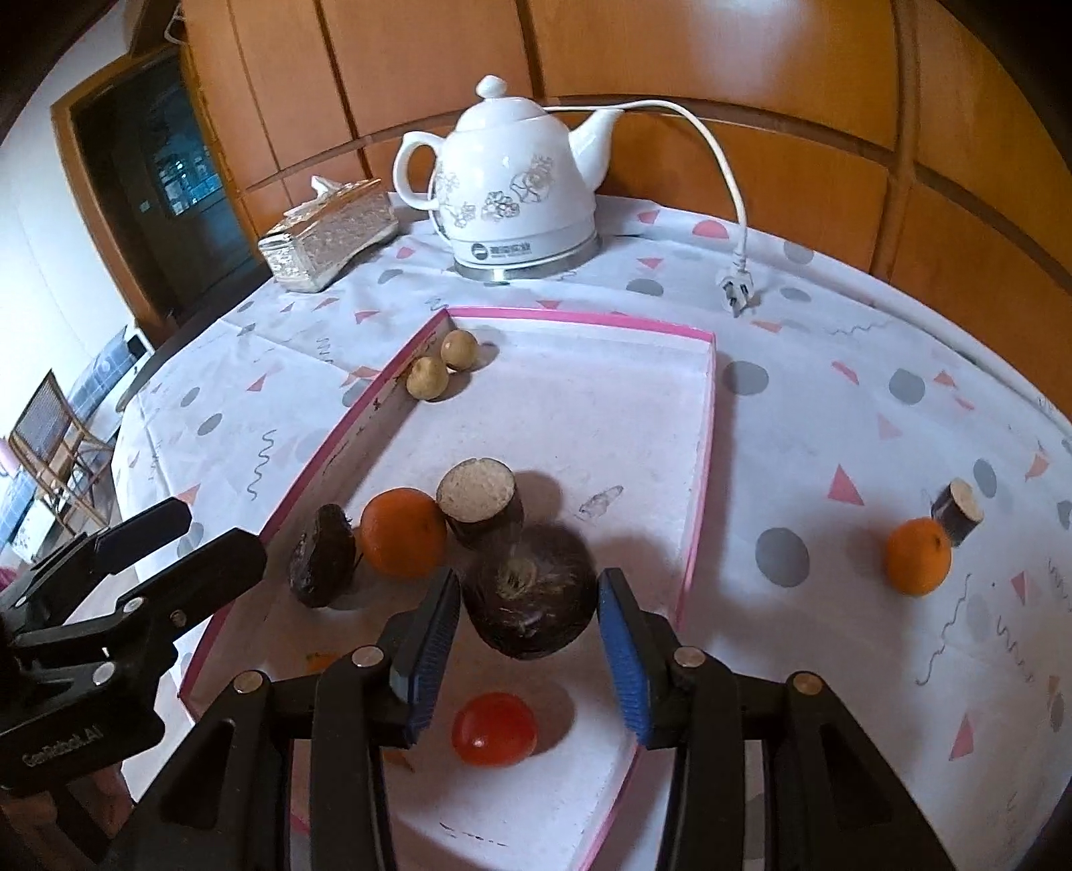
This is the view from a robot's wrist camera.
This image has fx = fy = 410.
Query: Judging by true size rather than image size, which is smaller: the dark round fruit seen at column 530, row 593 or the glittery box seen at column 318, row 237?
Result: The dark round fruit
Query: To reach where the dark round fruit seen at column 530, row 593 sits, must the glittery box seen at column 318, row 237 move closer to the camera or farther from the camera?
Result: Closer
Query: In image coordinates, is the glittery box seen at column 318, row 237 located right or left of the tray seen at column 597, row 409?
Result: Left
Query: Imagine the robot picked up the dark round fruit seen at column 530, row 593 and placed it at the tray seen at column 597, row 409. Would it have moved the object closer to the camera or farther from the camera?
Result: Farther
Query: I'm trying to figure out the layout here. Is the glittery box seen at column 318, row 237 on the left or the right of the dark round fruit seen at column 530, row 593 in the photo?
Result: Left
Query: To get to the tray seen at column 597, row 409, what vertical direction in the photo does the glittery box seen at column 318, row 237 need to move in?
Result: Down
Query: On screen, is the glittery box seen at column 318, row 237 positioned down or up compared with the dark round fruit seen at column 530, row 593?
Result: Up
